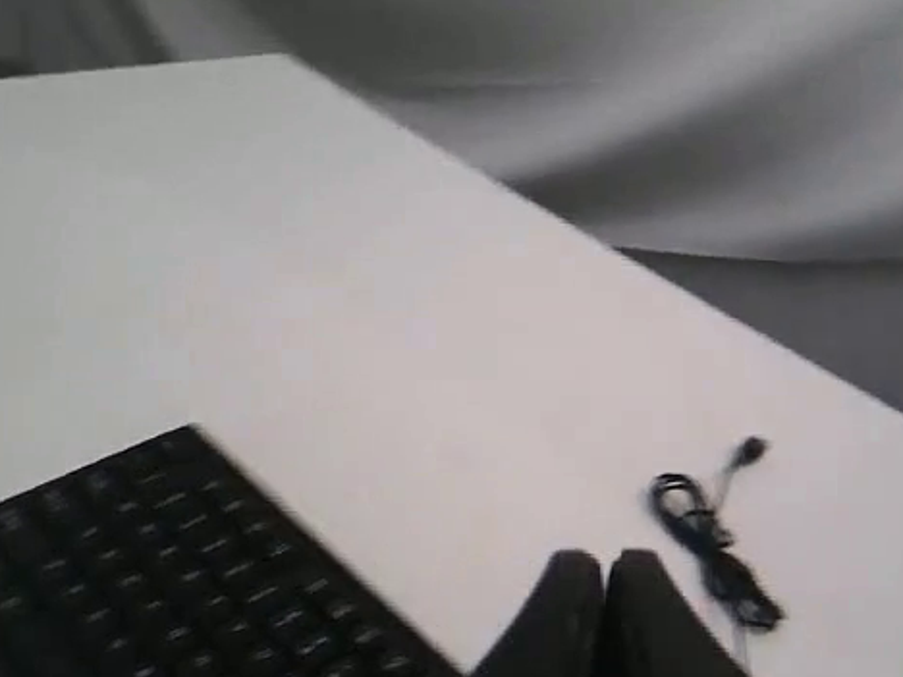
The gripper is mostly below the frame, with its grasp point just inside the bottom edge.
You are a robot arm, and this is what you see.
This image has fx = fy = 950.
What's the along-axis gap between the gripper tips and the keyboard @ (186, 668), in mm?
225 mm
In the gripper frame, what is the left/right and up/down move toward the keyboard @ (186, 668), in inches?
left 6.3 in, down 6.3 in
